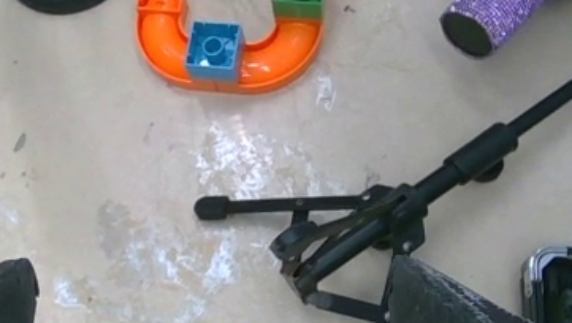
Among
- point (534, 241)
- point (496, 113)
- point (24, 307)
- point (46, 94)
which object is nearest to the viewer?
point (24, 307)

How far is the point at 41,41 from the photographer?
48.6 cm

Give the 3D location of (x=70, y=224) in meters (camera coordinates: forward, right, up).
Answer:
(0.441, -0.143, -0.041)

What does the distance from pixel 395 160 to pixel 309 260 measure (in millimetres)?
104

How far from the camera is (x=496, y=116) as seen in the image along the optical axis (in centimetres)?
44.3

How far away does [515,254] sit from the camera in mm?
415

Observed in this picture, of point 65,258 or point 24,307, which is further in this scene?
point 65,258

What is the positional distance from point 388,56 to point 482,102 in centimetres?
6.6

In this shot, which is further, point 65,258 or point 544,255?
point 65,258

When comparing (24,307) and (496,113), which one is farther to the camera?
(496,113)

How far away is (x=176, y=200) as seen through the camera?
0.44 metres

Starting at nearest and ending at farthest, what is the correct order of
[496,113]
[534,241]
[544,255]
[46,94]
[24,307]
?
[24,307], [544,255], [534,241], [496,113], [46,94]

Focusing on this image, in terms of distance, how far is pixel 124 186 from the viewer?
0.45m

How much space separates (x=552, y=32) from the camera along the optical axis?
458 millimetres

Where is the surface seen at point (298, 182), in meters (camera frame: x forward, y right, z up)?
(0.439, 0.007, -0.014)

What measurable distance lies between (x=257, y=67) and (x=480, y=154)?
0.15m

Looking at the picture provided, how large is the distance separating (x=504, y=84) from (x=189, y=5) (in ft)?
0.71

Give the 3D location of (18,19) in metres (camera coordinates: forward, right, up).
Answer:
(0.494, -0.198, 0.105)

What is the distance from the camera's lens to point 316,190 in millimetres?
436

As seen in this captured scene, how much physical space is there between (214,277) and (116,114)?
133mm

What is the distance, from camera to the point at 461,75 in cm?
45.3

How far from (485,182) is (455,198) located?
0.064ft

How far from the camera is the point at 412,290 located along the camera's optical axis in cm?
13.5
